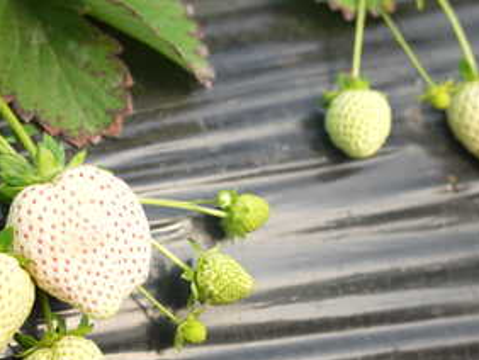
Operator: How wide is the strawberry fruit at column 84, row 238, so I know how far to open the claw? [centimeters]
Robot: 3.7 centimeters
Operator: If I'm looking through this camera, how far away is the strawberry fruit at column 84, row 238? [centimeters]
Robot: 38.3 centimeters
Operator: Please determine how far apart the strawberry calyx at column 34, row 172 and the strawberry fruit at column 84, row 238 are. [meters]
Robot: 0.027 meters
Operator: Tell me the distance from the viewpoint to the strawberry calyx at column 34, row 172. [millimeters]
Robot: 396 millimeters
